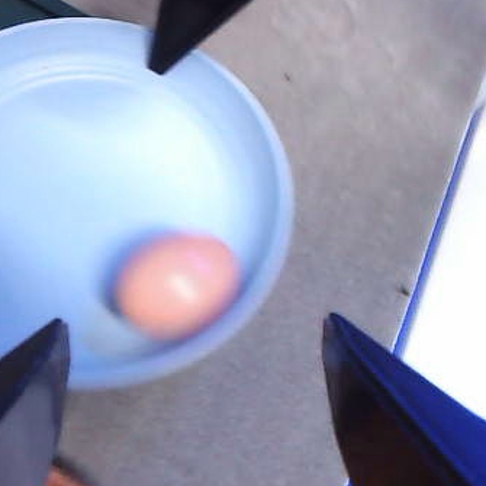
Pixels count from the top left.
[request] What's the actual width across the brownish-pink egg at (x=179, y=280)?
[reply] 6.0 centimeters
